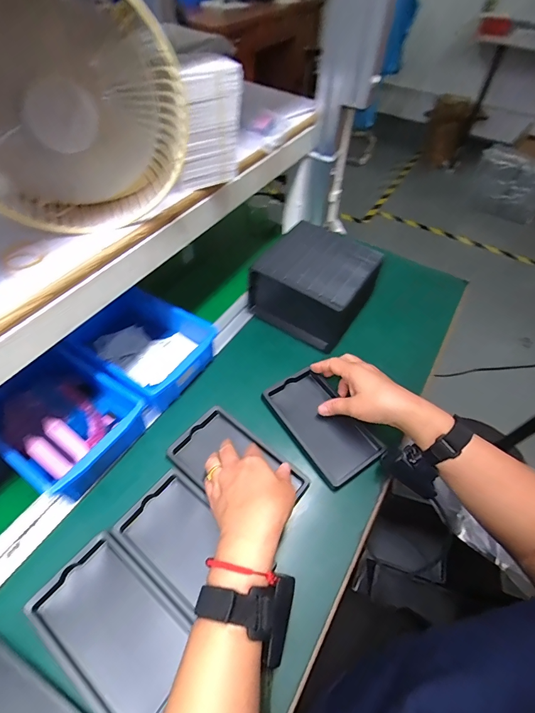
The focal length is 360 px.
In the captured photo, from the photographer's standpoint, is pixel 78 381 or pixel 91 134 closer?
pixel 91 134

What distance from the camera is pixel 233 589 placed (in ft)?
0.947

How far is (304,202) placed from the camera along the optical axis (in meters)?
0.668

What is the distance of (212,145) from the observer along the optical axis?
0.391 meters

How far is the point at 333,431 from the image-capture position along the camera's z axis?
1.612 feet

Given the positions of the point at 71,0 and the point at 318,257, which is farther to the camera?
the point at 318,257

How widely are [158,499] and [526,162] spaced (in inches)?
96.58

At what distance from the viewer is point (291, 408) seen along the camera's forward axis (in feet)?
1.648

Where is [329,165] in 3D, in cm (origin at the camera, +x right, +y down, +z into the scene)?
(10.6, -32.6, 61.9)

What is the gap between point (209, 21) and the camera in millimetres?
2187

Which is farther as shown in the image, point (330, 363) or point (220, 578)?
point (330, 363)

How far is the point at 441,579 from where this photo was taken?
2.365 feet

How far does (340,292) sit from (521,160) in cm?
210.9

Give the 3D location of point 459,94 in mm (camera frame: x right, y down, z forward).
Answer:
(1128, -1536, 2124)

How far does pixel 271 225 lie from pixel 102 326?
394 millimetres

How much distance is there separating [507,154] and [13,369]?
2.462 metres

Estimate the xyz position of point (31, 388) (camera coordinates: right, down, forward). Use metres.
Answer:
(-0.305, 0.041, 0.468)

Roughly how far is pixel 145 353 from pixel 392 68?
8.548ft

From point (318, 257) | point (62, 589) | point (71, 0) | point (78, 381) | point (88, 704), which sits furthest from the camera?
point (318, 257)

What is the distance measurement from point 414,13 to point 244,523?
270.7 centimetres

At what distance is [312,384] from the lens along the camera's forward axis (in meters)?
0.542

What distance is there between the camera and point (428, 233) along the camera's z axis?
6.708ft

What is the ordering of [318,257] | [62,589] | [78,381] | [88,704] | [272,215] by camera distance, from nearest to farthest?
1. [88,704]
2. [62,589]
3. [78,381]
4. [318,257]
5. [272,215]
